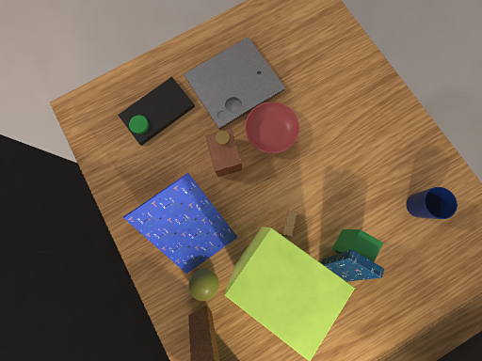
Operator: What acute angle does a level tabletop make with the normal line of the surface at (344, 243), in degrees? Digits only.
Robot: 0
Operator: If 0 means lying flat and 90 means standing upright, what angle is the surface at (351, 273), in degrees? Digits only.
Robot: 73
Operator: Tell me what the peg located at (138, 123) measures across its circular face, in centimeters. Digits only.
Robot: 4.7
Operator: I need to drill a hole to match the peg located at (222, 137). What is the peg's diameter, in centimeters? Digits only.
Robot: 3.1
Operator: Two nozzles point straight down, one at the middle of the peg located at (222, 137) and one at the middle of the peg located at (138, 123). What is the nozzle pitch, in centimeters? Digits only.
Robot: 22.7
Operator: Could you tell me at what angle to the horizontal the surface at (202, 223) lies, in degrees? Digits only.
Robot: 44
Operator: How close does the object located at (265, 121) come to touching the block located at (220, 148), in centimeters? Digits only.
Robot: 3.2
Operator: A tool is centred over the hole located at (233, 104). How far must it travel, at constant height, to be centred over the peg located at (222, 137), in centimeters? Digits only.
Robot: 11.5
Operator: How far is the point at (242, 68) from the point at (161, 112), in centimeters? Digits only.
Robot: 24.2
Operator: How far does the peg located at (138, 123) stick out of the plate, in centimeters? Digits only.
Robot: 1.0
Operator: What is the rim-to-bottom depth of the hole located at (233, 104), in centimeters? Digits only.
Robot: 1.3
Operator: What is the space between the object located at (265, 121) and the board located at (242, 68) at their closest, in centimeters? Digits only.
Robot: 1.6
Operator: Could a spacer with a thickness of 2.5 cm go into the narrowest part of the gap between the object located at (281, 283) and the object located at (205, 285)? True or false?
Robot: True
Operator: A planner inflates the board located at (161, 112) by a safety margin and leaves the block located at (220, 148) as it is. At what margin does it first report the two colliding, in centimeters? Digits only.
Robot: 10.8
